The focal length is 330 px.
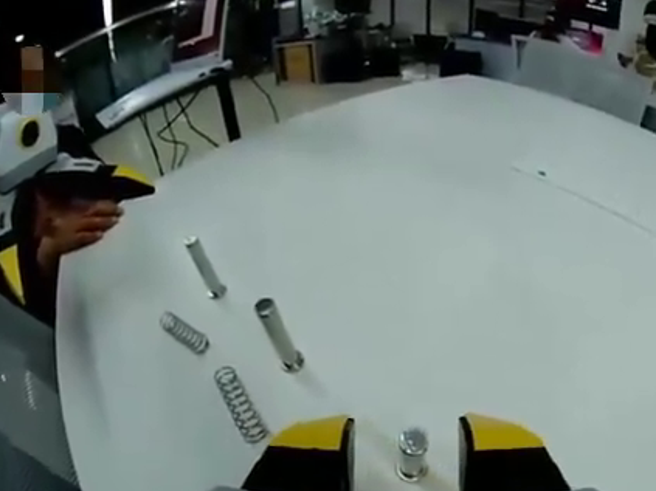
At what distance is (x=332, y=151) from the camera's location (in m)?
0.48

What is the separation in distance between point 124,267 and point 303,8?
5.38 meters

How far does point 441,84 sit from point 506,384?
894 millimetres

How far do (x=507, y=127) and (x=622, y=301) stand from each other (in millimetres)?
426

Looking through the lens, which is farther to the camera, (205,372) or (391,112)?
(391,112)

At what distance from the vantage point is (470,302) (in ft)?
0.72

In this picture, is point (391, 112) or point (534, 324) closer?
point (534, 324)

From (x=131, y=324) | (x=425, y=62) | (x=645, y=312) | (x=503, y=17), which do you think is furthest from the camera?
(x=425, y=62)

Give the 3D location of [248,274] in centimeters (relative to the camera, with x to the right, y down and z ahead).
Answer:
(-7.1, 2.5, 28.6)

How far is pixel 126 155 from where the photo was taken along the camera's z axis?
3.15 meters

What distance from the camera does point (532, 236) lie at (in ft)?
0.88

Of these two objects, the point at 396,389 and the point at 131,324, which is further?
the point at 131,324

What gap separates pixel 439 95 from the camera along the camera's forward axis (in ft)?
2.36

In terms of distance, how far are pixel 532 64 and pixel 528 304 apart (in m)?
1.08

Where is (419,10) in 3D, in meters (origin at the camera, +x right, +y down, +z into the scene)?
(1.169, -3.695, 3.987)

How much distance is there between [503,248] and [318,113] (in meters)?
0.52

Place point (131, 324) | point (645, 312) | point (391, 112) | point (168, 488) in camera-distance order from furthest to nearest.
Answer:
point (391, 112) > point (131, 324) > point (645, 312) > point (168, 488)

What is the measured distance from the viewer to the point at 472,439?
0.08 meters

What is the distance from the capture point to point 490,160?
0.40 meters

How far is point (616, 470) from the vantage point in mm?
96

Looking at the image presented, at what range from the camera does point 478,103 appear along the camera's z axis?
653 millimetres

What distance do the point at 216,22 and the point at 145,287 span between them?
0.51 m

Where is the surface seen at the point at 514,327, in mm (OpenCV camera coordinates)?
(127, 56, 195)
